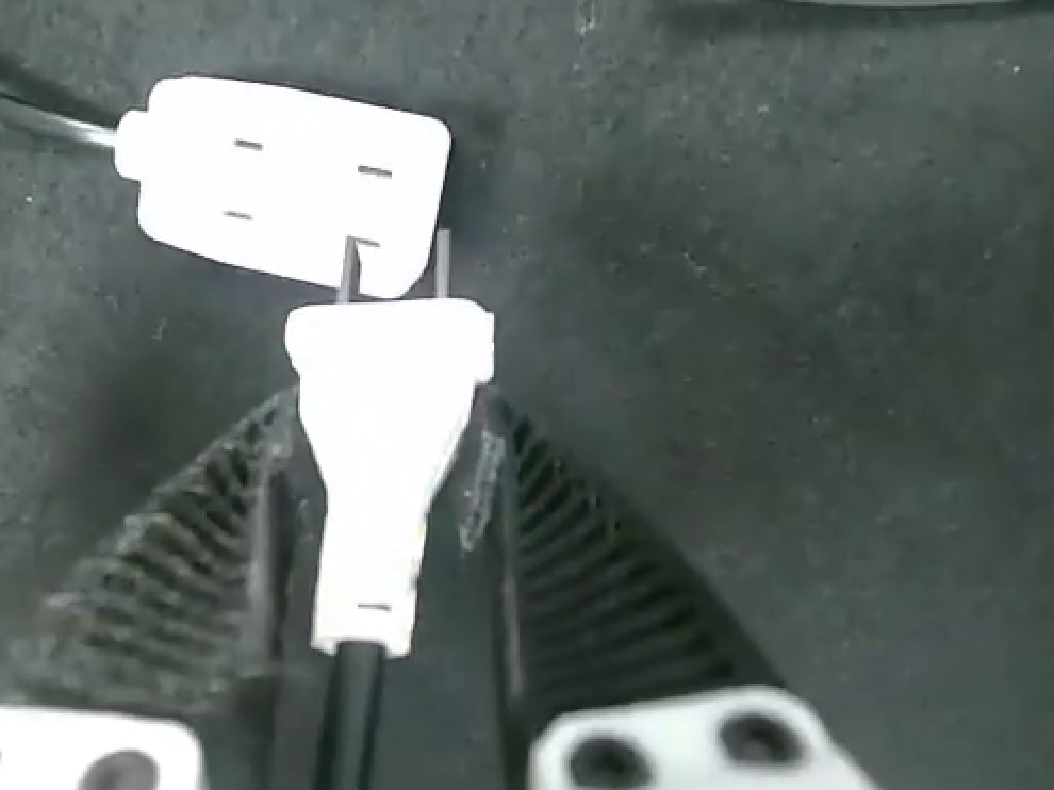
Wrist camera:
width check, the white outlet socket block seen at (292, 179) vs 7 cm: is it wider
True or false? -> false
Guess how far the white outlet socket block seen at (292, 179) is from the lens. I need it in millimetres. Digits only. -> 162
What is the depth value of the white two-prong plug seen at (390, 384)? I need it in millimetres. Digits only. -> 117
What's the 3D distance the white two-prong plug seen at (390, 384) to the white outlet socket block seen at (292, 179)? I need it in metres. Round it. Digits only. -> 0.06
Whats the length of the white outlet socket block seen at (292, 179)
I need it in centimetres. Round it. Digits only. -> 6
